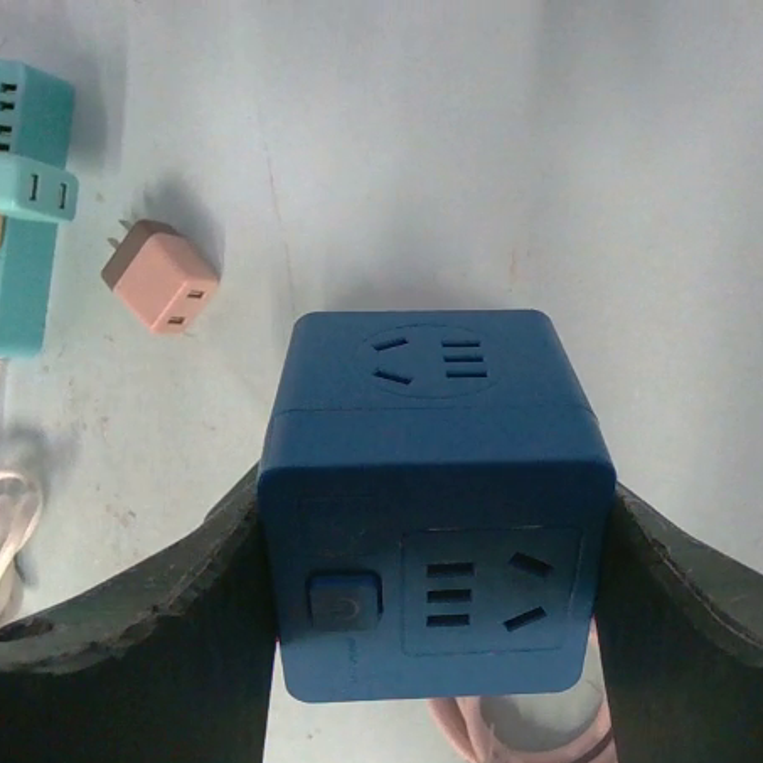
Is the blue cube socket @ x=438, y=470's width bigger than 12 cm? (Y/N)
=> N
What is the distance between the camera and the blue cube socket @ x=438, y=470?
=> 0.114 m
